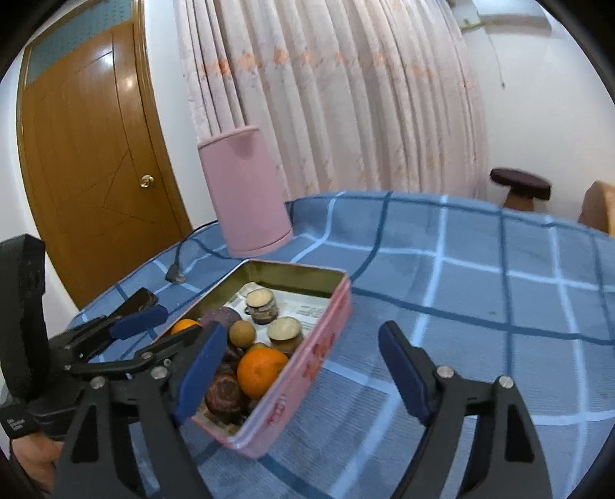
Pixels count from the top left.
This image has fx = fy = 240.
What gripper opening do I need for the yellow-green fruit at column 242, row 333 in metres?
Approx. 0.026 m
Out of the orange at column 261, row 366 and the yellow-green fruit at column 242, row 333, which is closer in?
The orange
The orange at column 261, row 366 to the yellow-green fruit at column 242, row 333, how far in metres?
Approx. 0.049 m
